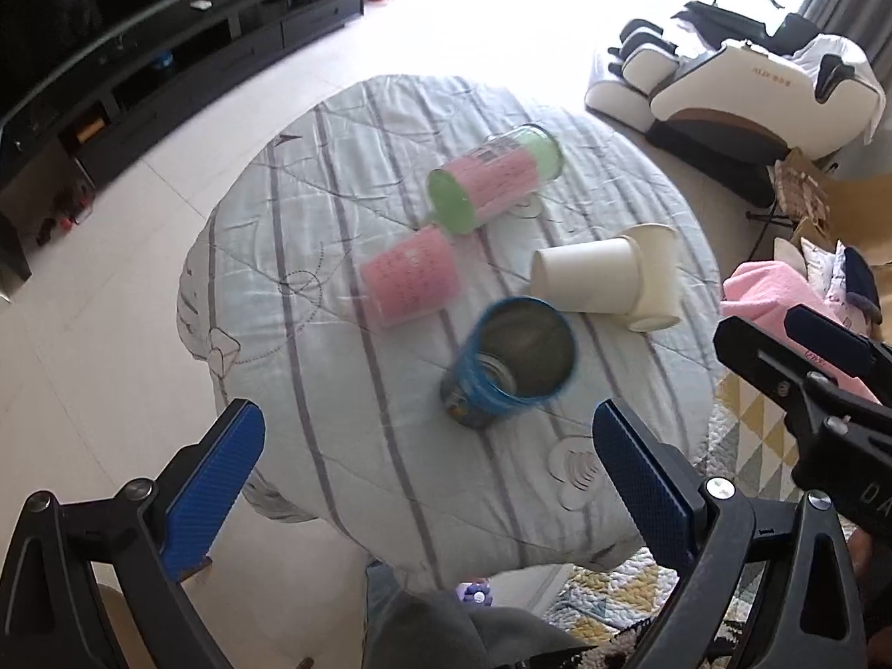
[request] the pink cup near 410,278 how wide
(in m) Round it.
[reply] approx. 0.07m
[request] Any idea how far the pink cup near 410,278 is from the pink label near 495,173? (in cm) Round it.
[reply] approx. 13cm
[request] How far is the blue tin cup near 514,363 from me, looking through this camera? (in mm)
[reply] approx. 265mm
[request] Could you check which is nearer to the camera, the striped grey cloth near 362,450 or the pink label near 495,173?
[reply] the striped grey cloth
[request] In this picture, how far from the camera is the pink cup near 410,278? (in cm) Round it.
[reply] approx. 30cm
